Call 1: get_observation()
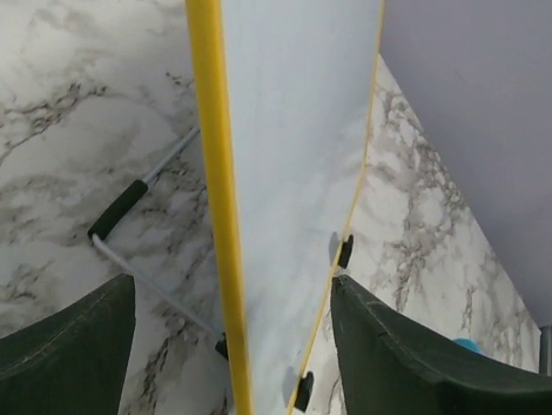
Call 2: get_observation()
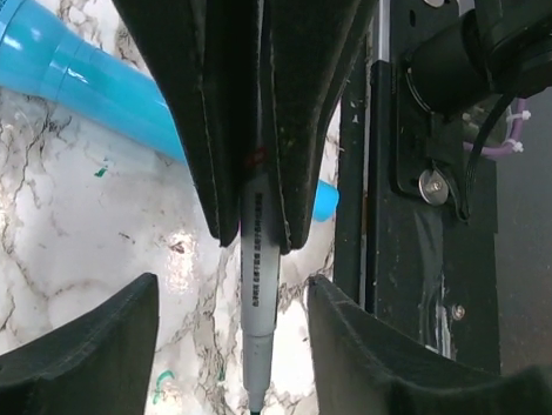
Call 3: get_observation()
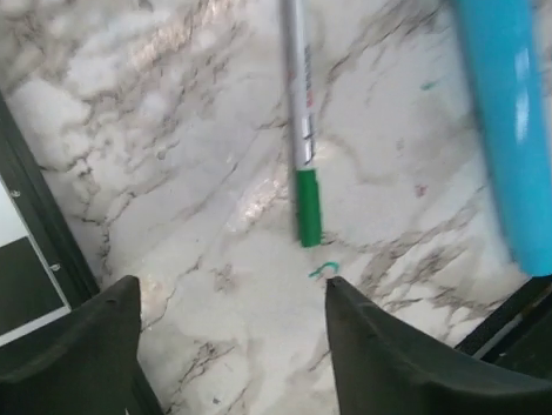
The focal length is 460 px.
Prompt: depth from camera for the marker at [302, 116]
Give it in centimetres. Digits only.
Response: 24.8

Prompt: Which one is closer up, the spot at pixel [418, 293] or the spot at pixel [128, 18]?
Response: spot at pixel [128, 18]

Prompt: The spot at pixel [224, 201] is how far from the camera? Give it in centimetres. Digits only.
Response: 24.2

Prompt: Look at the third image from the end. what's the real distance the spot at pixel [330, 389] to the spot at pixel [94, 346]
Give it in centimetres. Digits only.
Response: 29.9

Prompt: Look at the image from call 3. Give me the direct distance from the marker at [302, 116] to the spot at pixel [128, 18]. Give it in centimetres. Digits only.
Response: 9.8

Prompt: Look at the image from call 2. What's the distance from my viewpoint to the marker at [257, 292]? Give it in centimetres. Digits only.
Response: 11.4

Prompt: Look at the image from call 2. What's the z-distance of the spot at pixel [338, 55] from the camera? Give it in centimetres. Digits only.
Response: 7.0

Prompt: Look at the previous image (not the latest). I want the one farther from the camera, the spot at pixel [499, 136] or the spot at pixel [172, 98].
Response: spot at pixel [499, 136]

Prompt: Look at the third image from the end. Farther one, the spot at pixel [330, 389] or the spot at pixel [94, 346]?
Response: spot at pixel [330, 389]

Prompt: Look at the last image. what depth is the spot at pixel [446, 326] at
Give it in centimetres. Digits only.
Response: 30.8

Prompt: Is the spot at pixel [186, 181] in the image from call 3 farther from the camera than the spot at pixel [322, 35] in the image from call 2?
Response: Yes.

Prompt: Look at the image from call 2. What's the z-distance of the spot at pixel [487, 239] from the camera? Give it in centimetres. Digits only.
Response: 38.8

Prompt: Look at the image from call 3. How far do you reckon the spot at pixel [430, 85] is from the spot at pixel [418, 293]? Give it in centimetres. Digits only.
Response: 12.8

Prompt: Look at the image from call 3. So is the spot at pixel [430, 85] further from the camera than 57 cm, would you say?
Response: No.

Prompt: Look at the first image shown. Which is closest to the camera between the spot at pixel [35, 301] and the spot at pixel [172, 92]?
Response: spot at pixel [35, 301]

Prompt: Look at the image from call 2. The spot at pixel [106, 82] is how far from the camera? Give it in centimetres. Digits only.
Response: 23.4

